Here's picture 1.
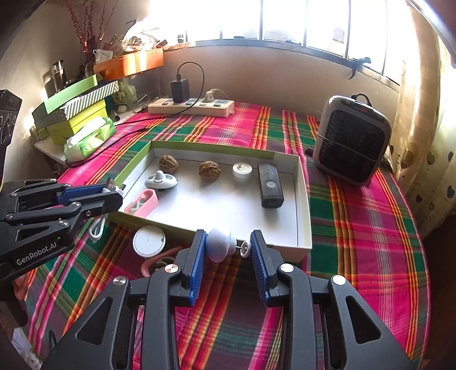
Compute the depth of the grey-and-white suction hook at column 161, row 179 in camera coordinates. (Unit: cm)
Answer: 21.9 centimetres
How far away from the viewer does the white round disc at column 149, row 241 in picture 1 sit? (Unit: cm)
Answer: 14.9 centimetres
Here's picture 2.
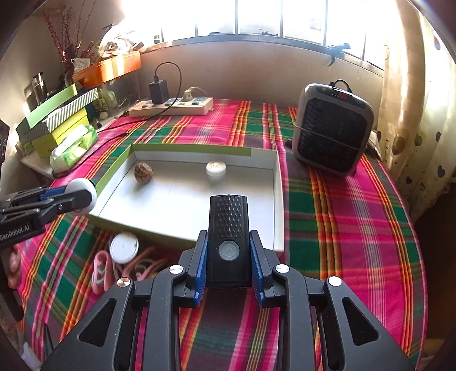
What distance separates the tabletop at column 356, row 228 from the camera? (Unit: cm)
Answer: 18.5 centimetres
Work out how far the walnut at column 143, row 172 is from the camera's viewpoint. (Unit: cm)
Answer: 22.6 centimetres
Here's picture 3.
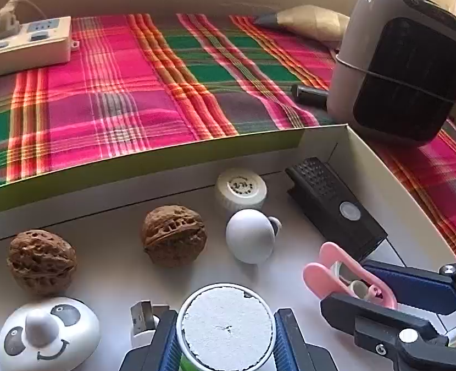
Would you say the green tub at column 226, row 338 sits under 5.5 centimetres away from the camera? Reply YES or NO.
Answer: NO
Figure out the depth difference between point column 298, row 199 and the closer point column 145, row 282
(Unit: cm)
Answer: 4.3 centimetres
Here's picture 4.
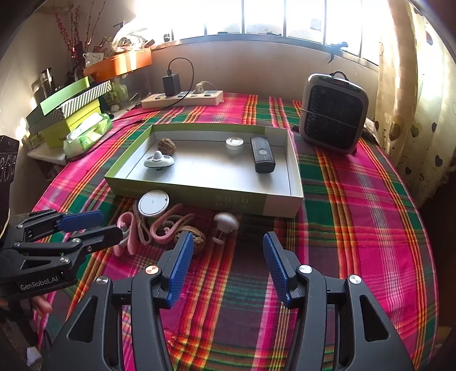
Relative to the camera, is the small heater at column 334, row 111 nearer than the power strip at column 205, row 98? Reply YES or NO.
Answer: YES
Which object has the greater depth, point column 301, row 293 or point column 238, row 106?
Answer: point column 238, row 106
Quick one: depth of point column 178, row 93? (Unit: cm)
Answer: 46.6 centimetres
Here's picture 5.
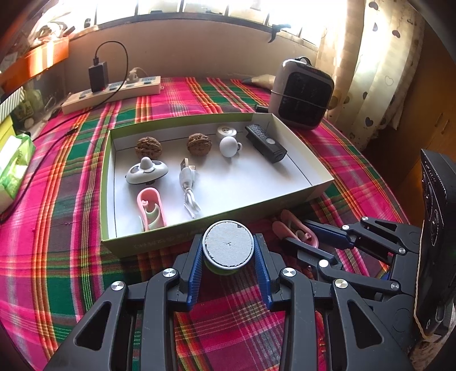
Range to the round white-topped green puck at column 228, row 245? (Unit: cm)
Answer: 11.0 centimetres
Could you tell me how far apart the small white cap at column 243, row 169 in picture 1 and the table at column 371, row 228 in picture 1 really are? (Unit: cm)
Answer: 21.1 centimetres
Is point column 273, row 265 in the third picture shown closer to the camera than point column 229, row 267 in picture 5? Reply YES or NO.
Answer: NO
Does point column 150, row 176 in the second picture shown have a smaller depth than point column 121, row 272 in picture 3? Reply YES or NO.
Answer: NO
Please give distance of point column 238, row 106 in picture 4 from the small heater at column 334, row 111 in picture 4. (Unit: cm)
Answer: 26.6 centimetres
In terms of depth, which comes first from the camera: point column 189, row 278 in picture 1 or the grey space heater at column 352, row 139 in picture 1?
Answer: point column 189, row 278 in picture 1
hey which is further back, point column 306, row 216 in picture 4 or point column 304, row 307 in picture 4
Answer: point column 306, row 216 in picture 4
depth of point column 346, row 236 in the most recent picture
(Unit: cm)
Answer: 12.8 centimetres
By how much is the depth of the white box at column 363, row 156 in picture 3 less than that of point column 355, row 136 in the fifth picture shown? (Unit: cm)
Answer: 53.3 centimetres
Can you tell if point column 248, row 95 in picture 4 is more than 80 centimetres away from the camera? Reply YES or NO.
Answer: NO
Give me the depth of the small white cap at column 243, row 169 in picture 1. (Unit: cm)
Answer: 23.6 centimetres
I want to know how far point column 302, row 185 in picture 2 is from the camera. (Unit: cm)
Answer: 24.0 centimetres
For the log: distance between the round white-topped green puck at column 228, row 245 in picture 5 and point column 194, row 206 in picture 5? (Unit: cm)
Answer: 6.6 centimetres
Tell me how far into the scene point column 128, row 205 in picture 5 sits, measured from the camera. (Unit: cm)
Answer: 15.2 centimetres
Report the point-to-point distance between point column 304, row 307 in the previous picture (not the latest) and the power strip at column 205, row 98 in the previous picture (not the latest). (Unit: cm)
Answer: 47.9 centimetres
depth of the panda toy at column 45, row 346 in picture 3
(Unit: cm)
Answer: 9.8 centimetres
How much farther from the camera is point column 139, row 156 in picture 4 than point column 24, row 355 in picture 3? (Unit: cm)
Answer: 16.8 centimetres
